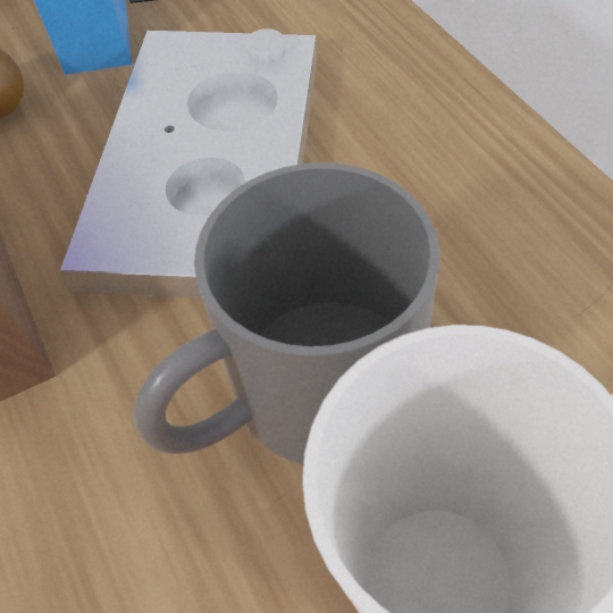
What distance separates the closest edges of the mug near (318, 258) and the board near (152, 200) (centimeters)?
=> 0.6
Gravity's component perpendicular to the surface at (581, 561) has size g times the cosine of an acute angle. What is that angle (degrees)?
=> 83
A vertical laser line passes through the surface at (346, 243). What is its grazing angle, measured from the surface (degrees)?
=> 0
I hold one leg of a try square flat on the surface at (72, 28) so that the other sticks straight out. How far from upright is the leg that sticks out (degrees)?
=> 90
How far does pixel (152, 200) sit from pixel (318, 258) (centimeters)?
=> 9.8
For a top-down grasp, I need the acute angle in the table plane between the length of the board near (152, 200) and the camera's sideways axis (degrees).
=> 85
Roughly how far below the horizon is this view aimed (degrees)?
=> 56
